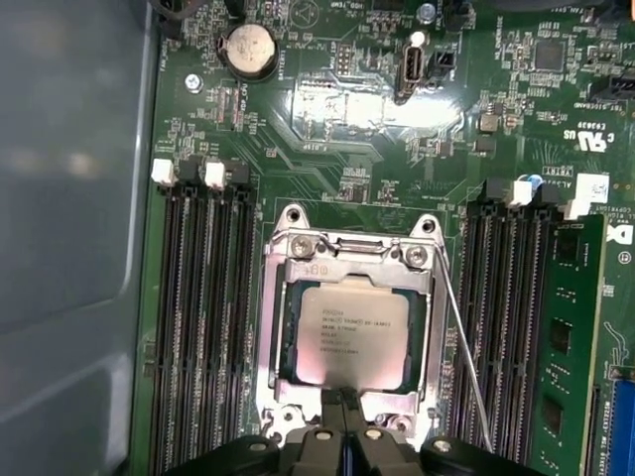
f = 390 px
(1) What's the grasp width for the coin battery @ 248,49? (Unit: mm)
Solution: I'd put it at 22 millimeters.
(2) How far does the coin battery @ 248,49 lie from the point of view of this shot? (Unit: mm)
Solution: Depth: 158 millimeters.
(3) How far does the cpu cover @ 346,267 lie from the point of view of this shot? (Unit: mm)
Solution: It's about 157 millimeters away.
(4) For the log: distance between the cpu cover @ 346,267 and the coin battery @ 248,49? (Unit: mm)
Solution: Somewhere around 97 millimeters.
